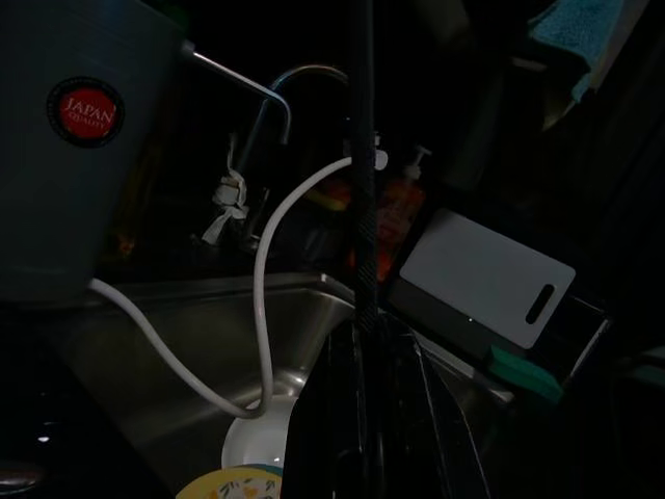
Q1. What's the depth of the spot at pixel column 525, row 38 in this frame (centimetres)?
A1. 45.6 centimetres

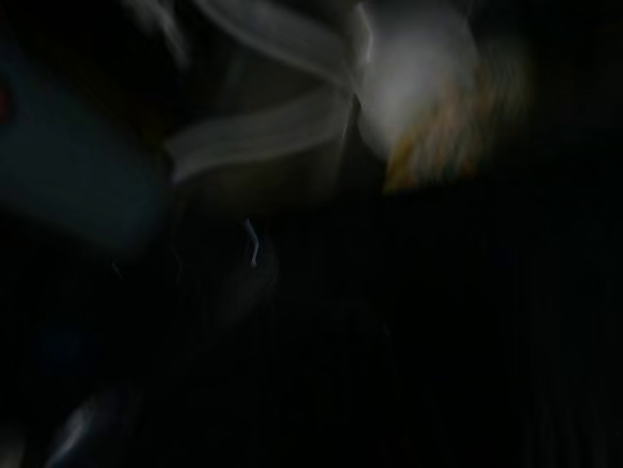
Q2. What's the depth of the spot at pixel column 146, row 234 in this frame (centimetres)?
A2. 37.3 centimetres

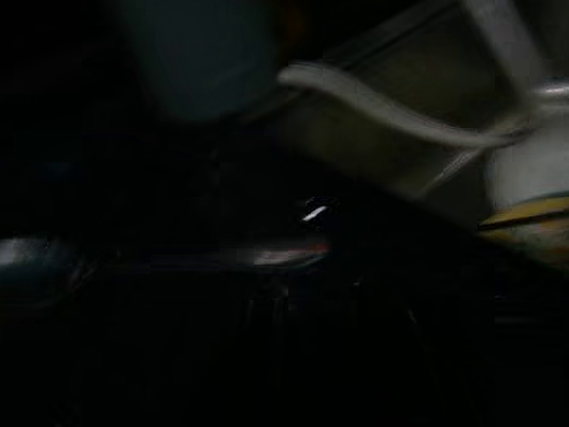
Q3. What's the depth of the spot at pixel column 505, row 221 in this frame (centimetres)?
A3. 46.0 centimetres

